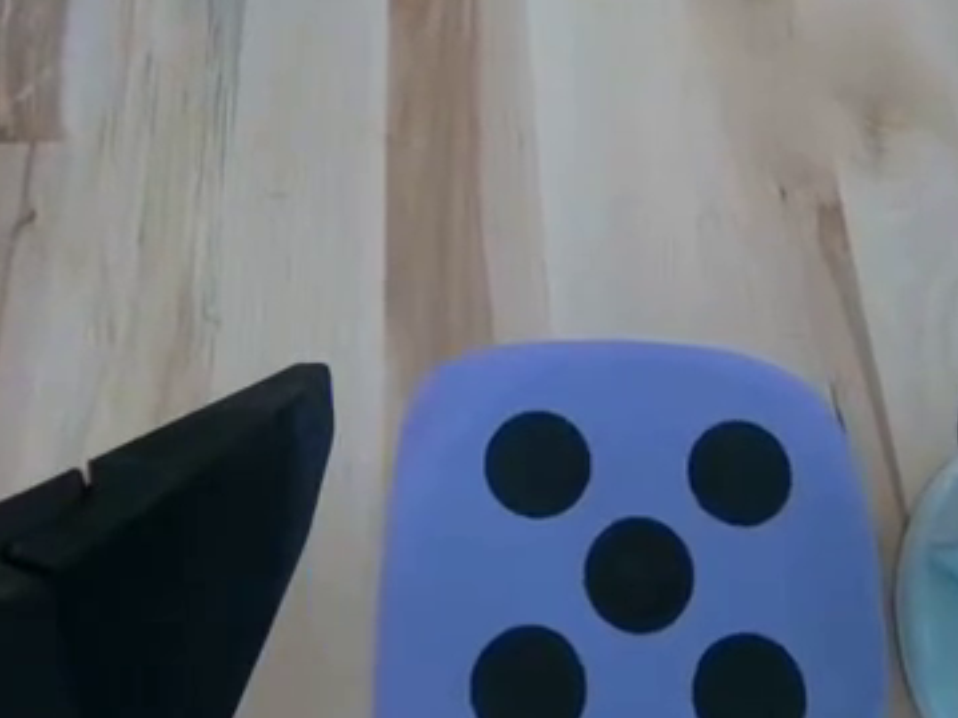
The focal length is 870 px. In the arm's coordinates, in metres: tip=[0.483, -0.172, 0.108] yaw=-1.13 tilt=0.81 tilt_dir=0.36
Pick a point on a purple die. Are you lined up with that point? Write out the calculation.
Purple die: pixel (633, 543)
Going straight down, the gripper lands at: (618, 460)
Error right in the image ~ 0.002 m
Error up in the image ~ -0.013 m
Image right, in the arm's axes = (cos(yaw), sin(yaw)) = (cos(-1.13), sin(-1.13)) = (0.427, -0.904)
Image up, in the arm's axes = (-sin(yaw), cos(yaw)) = (0.904, 0.427)
Move = error right * image right + error up * image up = 0.002 * (0.427, -0.904) + (-0.013) * (0.904, 0.427) = (-0.011, -0.007) m
Goal = tip + move = (0.483, -0.172) + (-0.011, -0.007) = (0.472, -0.179) m
Length of the move = sqrt((-0.011)**2 + (-0.007)**2) = 0.013 m
Lined up (within 0.02 m)? 0.013 < 0.02, so yes
